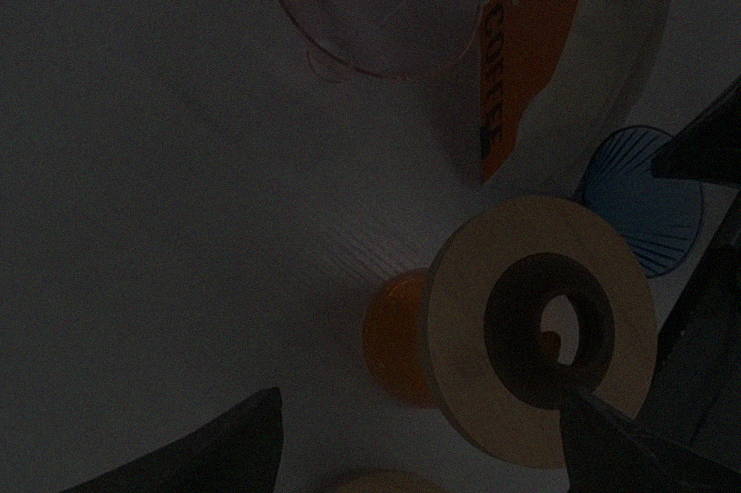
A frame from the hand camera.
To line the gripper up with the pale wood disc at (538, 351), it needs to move 4.8 cm to the right.
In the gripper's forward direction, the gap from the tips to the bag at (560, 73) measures 24.3 cm.
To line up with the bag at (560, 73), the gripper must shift right.
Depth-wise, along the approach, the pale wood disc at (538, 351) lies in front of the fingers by 6.8 cm.
